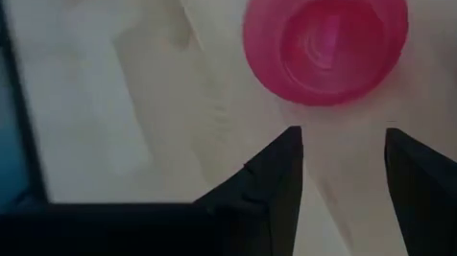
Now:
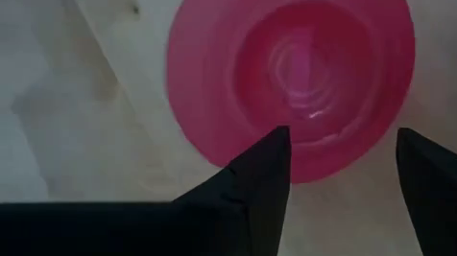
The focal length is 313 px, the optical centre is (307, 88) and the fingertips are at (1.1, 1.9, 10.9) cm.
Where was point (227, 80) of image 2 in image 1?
[276, 48]
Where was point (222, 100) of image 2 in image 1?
[272, 58]
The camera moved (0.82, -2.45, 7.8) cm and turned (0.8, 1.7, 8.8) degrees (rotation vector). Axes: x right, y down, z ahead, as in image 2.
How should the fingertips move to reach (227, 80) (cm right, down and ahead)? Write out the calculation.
In image 1: (276, 48)
Lens distortion: small
Without the rotation = (276, 48) rotated by (-0.8, -1.7, -8.8) degrees = (261, 58)
Parallax in x = 261 - 227 = 34 px
Pixels from centre = 261 - 307 = -46 px
Depth = (focal length × move right - pixels from centre × move ahead) / parallax = (313 × 0.82 - (-46) × 7.8) / 34 = (256.66 - (-358.8)) / 34 = 615.46 / 34 = 18.1 cm
Right of the camera = (x - centre x) × depth / focal length = (227 - 307) × 18.1 / 313 = -4.6 cm
Down from the camera = (y - centre y) × depth / focal length = (80 - 88) × 18.1 / 313 = -0.5 cm
Offset = (right, down, depth) - fingertips = (-4.6, -0.5, 18.1) - (1.1, 1.9, 10.9) = (-5.7, -2.4, 7.2) cm
Between the fingers? no
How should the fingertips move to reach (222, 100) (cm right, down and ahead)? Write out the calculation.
In image 1: (272, 58)
Lens distortion: small
Without the rotation = (272, 58) rotated by (-0.8, -1.7, -8.8) degrees = (259, 69)
Parallax in x = 259 - 222 = 37 px
Pixels from centre = 259 - 307 = -48 px
Depth = (focal length × move right - pixels from centre × move ahead) / parallax = (313 × 0.82 - (-48) × 7.8) / 37 = (256.66 - (-374.4)) / 37 = 631.06 / 37 = 17.1 cm
Right of the camera = (x - centre x) × depth / focal length = (222 - 307) × 17.1 / 313 = -4.6 cm
Down from the camera = (y - centre y) × depth / focal length = (100 - 88) × 17.1 / 313 = 0.7 cm
Offset = (right, down, depth) - fingertips = (-4.6, 0.7, 17.1) - (1.1, 1.9, 10.9) = (-5.7, -1.2, 6.2) cm
Between the fingers? no
